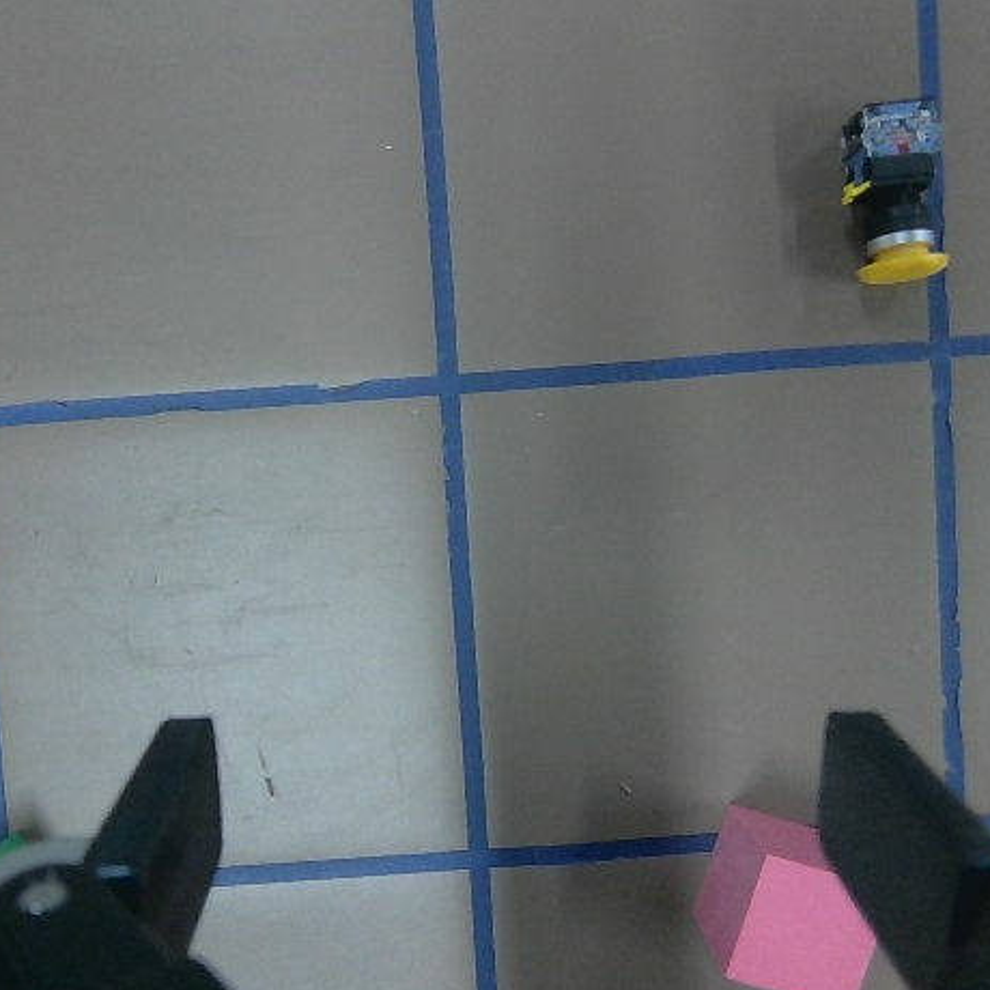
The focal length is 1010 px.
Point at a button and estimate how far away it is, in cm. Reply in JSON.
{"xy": [892, 192], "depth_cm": 45.5}
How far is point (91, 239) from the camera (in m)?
0.486
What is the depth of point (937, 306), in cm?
48.7
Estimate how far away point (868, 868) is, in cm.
12.7
